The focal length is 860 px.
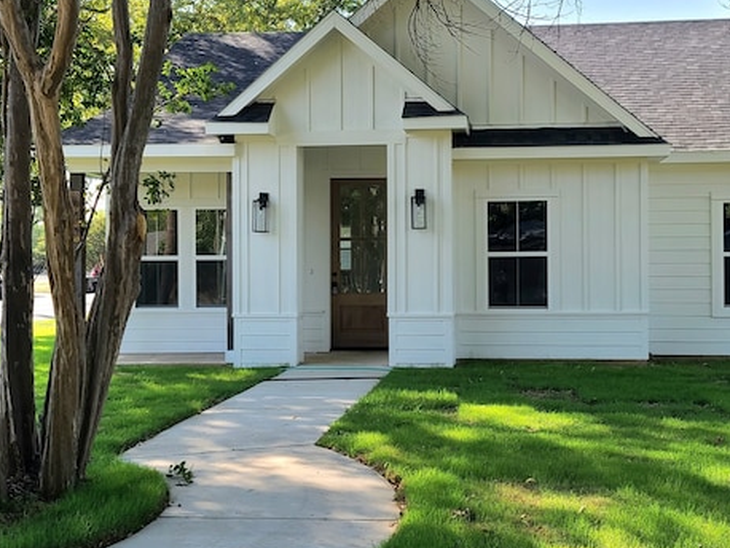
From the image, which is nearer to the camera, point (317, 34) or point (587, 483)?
point (587, 483)

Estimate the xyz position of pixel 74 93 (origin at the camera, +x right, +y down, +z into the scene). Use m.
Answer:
(-2.46, -1.53, 7.40)

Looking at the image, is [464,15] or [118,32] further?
[464,15]

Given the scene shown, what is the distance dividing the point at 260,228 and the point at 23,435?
240 inches

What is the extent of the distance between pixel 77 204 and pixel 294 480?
2139 mm

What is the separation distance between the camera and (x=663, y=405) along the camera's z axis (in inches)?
316

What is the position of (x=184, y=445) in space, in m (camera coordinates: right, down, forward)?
(-1.35, 1.28, 6.49)

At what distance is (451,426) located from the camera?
687 cm

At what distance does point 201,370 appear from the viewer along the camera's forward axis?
10.8 m

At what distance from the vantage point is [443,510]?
178 inches

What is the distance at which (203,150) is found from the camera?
1122 cm

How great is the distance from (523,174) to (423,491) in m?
7.27

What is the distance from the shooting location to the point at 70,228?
14.6 ft

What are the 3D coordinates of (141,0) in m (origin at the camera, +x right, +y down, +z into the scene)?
(-5.95, -7.27, 23.17)

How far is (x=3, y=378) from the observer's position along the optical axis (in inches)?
190

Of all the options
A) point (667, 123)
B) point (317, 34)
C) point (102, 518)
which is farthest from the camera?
point (667, 123)

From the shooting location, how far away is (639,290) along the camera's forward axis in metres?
11.1

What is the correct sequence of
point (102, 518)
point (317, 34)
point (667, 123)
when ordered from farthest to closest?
point (667, 123) > point (317, 34) > point (102, 518)

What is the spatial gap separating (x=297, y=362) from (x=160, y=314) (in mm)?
2909

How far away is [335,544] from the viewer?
4153 mm

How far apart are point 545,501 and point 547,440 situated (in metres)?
1.63

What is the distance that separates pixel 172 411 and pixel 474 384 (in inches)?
127

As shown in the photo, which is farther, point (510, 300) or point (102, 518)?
point (510, 300)
